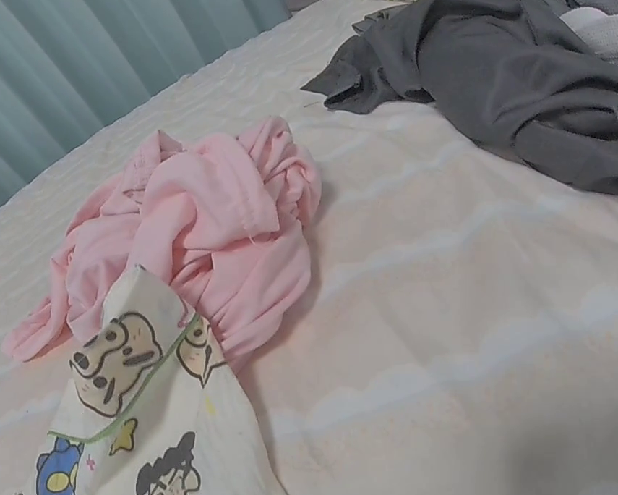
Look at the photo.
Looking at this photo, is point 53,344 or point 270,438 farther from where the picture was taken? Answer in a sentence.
Point 53,344 is the farther one.
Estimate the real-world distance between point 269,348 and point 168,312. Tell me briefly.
Close to 0.061 m.
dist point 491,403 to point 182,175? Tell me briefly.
Straight line: 0.191 m.
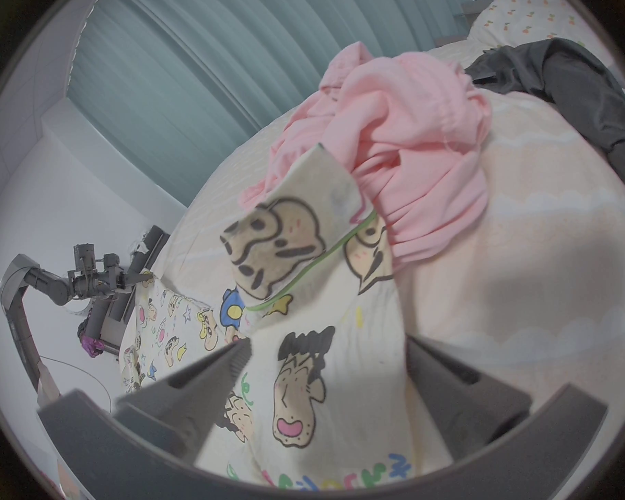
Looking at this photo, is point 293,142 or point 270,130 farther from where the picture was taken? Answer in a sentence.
Point 270,130 is the farther one.
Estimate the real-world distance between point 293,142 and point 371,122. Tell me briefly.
Close to 0.093 m.
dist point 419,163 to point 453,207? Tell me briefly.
Straight line: 0.026 m.
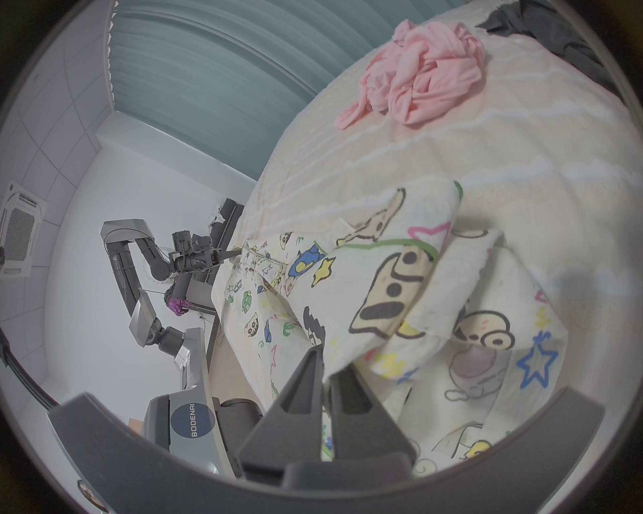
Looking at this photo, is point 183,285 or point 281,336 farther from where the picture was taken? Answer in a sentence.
Point 183,285 is the farther one.
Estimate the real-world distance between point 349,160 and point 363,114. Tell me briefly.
Close to 0.133 m.
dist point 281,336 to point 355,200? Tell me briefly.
Straight line: 0.168 m.
